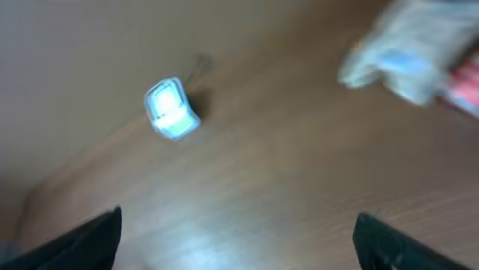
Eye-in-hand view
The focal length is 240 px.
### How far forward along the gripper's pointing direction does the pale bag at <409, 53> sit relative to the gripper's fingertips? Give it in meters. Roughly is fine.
0.32

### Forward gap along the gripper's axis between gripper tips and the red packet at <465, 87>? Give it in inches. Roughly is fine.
10

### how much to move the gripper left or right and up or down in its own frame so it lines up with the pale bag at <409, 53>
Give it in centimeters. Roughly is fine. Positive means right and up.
26, 3

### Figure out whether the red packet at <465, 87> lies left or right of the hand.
right

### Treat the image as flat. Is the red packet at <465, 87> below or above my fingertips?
above

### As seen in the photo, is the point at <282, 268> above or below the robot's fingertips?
below

